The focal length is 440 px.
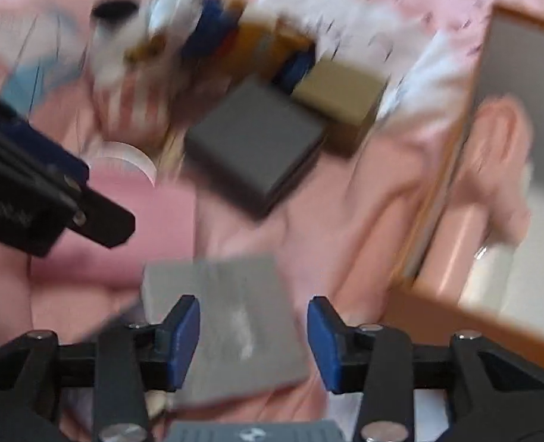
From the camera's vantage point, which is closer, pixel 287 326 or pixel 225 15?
pixel 287 326

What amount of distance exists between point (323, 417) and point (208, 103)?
0.252 metres

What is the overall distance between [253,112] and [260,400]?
0.612ft

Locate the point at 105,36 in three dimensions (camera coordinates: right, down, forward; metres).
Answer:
(-0.124, -0.137, 0.296)

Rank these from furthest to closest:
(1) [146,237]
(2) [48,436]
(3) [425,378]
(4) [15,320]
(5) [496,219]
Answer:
(1) [146,237] → (5) [496,219] → (4) [15,320] → (3) [425,378] → (2) [48,436]

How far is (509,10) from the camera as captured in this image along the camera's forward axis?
0.239 meters

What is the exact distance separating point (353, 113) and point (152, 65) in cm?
14.8

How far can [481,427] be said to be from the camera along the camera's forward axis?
0.057m

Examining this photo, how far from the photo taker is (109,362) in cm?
7.8

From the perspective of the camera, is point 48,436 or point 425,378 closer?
point 48,436

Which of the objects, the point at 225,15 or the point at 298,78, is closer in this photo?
the point at 225,15

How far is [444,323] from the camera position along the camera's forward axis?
17.2 centimetres

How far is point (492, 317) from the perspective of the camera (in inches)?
5.98

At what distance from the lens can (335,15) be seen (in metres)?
0.395

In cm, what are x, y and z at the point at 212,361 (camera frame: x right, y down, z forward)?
(-3.1, 7.4, 22.4)

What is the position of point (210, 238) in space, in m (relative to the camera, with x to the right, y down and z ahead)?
(-0.039, 0.011, 0.284)

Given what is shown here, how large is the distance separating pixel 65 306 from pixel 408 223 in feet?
0.753

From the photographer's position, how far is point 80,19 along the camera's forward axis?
1.031 feet

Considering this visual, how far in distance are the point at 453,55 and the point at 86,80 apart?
1.029 feet

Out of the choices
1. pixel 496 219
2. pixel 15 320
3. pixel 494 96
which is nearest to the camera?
pixel 15 320

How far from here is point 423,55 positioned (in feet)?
1.211

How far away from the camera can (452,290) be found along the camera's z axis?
22.2 cm

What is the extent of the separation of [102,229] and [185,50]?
177 millimetres
